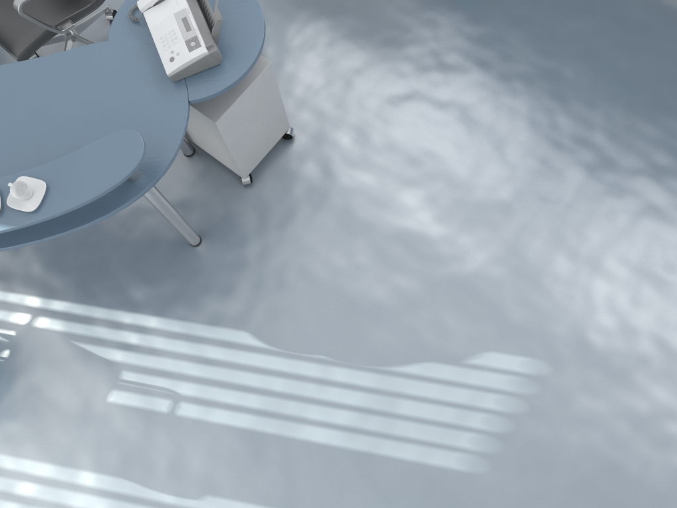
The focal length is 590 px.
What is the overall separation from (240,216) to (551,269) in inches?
58.7

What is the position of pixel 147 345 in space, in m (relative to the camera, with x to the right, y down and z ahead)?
(-0.88, 0.42, 2.73)

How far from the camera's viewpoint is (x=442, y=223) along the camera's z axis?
2810 mm

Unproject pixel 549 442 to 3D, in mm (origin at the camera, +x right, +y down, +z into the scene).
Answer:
(889, 792, 2488)

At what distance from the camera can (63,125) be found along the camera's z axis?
7.31 ft

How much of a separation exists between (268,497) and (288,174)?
149 centimetres

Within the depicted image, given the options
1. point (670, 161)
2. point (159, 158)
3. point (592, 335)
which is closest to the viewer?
point (159, 158)

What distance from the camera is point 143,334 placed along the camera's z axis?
9.01 feet

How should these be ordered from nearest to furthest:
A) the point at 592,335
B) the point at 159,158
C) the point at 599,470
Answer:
the point at 159,158, the point at 599,470, the point at 592,335

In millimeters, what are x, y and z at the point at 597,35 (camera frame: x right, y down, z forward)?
(1339, -1130, 3061)

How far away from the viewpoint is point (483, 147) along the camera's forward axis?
2915mm

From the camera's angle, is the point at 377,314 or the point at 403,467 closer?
the point at 403,467

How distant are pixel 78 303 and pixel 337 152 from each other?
4.73 ft

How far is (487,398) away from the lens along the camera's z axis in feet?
8.39

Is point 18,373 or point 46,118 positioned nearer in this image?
point 46,118

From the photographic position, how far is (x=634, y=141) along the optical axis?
287 cm

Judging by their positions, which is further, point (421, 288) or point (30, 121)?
point (421, 288)

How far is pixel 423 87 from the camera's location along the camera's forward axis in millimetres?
3038

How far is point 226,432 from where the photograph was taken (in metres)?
2.59

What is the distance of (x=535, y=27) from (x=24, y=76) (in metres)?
2.44

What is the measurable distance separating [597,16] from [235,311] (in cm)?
240

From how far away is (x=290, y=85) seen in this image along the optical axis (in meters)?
3.10

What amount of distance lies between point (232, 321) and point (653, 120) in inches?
88.9
